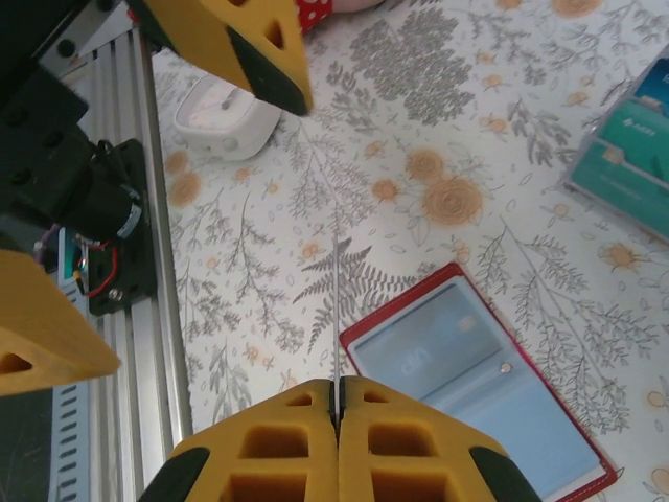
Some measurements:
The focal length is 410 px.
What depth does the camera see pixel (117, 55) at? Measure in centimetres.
The camera is 55.8 cm from pixel (117, 55).
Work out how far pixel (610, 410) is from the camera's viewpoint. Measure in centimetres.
The depth is 24.5 cm.
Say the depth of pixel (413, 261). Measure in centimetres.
Looks like 31.9 cm.
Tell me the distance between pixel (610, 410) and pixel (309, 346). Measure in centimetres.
20.1 cm
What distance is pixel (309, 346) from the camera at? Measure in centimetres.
About 32.0 cm.
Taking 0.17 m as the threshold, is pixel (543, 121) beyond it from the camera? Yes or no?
yes
